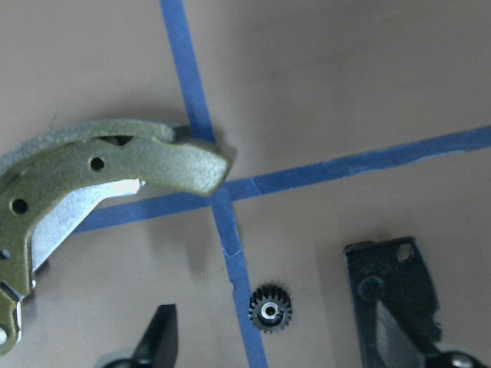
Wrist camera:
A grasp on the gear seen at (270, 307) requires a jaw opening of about 2.2 cm.
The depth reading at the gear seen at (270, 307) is 17.9 cm.
